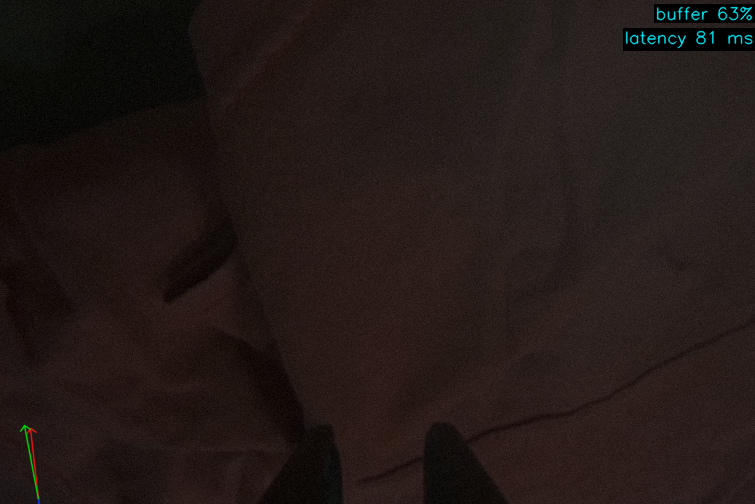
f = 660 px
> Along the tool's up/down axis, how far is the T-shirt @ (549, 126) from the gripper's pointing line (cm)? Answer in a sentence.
The vertical component of the T-shirt @ (549, 126)'s offset from the gripper axis, in the wrist image, is 2.7 centimetres up.
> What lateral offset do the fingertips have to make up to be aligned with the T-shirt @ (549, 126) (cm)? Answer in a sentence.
The arm's lateral step to align the jaws with the T-shirt @ (549, 126) is 3.7 centimetres to the right.
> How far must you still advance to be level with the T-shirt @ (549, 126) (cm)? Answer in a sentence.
The approach-axis offset between the TCP and the T-shirt @ (549, 126) is 7.4 centimetres.
